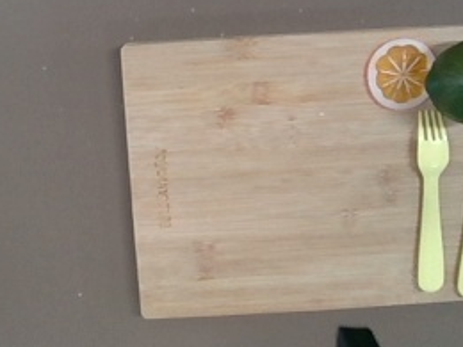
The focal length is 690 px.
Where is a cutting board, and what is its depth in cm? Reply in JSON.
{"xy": [276, 180], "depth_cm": 56.8}
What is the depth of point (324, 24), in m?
0.557
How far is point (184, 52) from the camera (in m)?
0.549
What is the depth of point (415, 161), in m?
0.564
